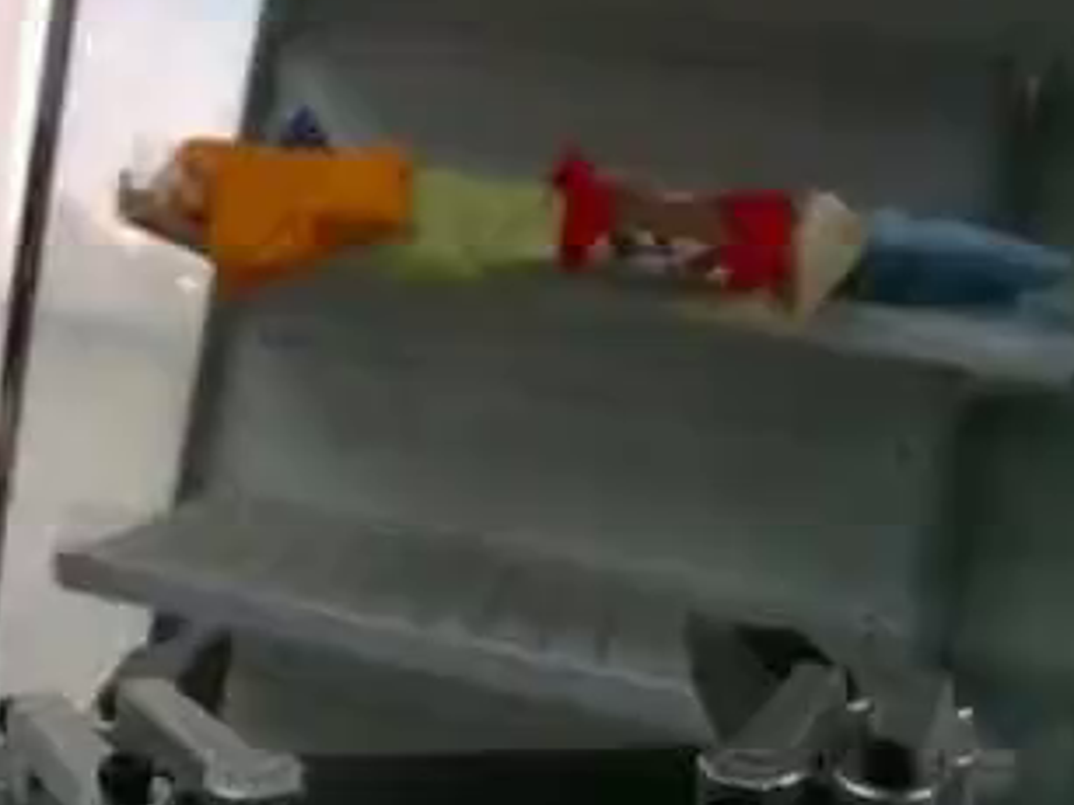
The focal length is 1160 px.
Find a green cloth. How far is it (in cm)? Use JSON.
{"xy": [484, 222], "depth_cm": 104.1}
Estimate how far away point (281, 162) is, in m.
1.071
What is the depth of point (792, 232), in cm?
98.1
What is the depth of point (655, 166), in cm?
140.3
